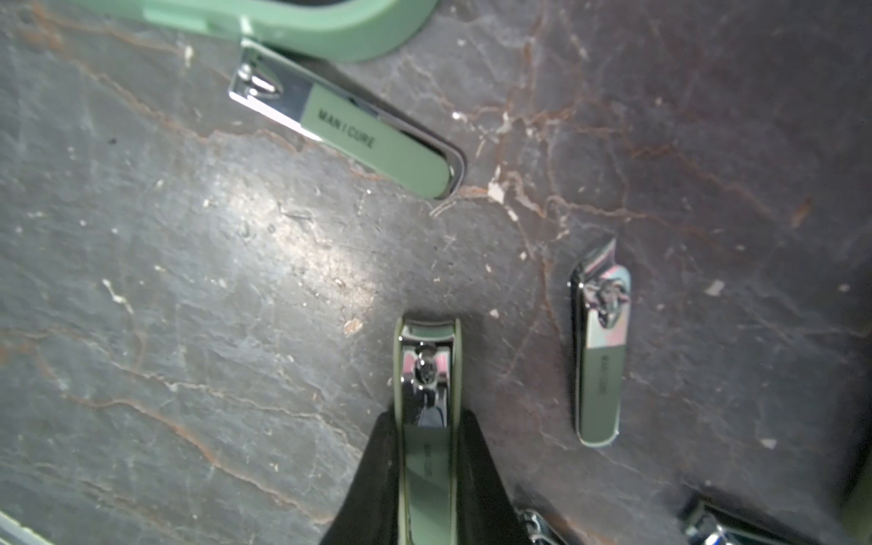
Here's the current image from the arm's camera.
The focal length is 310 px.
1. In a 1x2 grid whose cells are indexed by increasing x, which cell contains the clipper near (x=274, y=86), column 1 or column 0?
column 0
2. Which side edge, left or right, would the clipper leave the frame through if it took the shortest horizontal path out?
left
